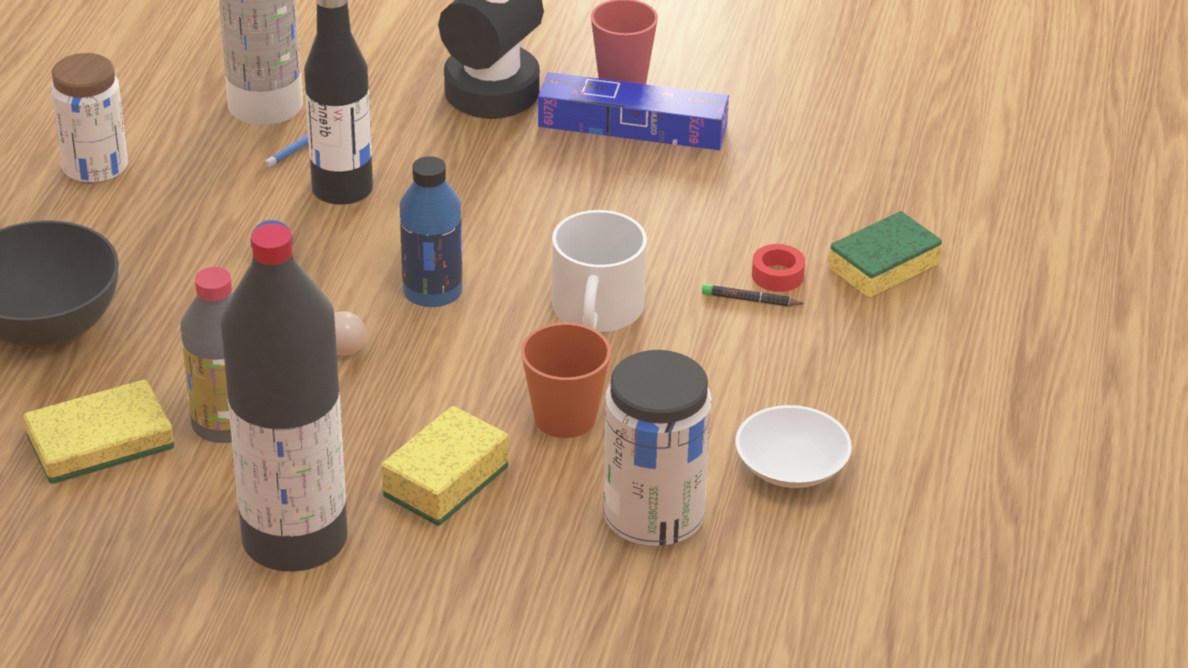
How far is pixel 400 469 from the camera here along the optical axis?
2.169 meters

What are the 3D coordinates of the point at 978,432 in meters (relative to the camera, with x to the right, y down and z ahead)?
(0.336, 0.086, 2.275)

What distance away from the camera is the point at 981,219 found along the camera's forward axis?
2.518m

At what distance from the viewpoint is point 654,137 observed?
8.549 feet

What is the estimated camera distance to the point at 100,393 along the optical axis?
2.258 metres

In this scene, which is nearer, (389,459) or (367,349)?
(389,459)

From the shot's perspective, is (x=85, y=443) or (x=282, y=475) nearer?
(x=282, y=475)

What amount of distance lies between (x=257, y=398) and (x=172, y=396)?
0.304 meters

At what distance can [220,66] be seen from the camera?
8.869 feet

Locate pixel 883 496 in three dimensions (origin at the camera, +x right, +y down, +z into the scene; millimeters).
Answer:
(246, 138, 2210)

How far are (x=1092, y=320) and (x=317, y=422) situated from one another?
770mm

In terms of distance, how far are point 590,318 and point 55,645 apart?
0.560m

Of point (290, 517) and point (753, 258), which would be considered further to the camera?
point (753, 258)

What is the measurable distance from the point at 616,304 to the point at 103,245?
471 millimetres

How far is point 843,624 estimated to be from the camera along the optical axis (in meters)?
2.091

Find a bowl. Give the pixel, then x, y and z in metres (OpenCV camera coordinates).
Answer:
(53, 281), at (-0.498, -0.048, 2.399)

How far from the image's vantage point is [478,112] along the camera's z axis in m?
2.630

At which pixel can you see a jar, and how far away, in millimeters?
(88, 118), 2485 millimeters

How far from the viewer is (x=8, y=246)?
238.5cm
